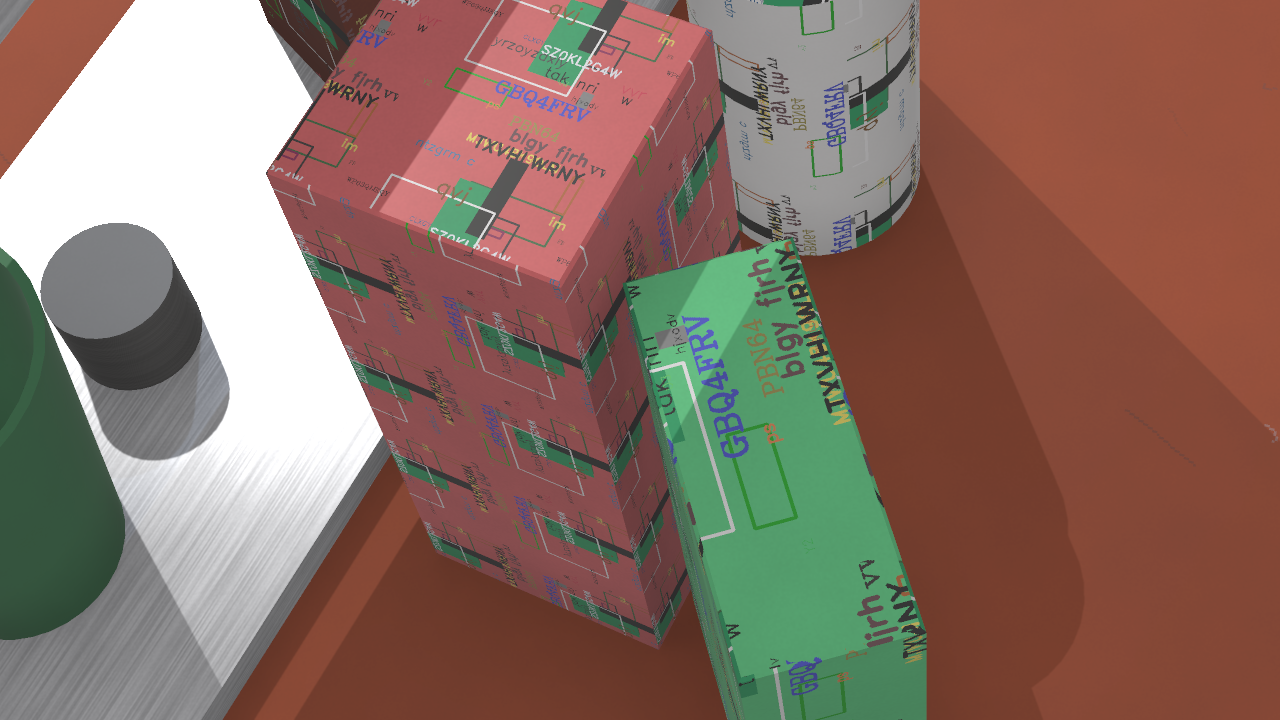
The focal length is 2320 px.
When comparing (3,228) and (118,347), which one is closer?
(118,347)

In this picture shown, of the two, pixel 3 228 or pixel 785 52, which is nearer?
pixel 785 52

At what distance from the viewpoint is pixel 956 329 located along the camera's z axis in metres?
0.68

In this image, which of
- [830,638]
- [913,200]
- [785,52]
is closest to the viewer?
[830,638]

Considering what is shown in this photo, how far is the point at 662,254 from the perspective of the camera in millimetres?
522

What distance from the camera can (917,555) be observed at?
649 mm

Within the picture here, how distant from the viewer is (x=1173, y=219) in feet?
2.27

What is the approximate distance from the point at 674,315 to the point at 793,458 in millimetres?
42

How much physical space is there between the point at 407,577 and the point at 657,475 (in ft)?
0.37

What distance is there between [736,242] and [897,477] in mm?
121

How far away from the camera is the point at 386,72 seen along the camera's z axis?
0.50 metres

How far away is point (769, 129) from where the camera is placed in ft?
2.10

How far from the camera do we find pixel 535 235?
47.7 centimetres

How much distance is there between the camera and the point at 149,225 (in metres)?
0.72

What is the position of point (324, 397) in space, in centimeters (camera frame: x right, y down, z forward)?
(-9.3, 1.1, 68.1)

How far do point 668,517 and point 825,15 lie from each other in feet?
0.45

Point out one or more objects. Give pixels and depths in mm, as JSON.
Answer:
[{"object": "box", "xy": [514, 270], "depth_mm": 475}]

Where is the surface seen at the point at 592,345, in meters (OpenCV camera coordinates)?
(-0.010, -0.003, 0.501)
